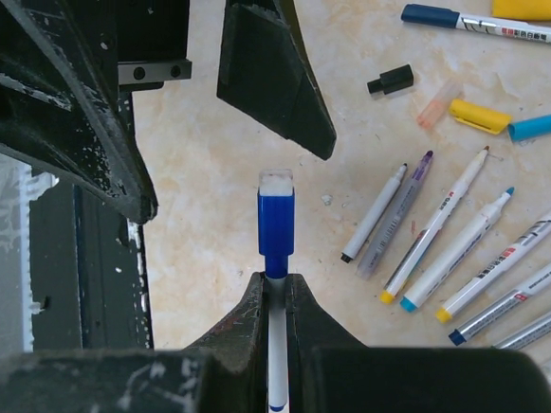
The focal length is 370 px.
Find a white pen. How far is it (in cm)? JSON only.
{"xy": [412, 260], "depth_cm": 25.9}
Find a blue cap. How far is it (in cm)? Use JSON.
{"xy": [523, 130], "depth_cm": 25.2}
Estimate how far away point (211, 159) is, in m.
0.320
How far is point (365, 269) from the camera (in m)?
0.266
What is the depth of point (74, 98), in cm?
9.9
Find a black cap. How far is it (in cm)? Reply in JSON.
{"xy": [397, 80], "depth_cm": 27.8}
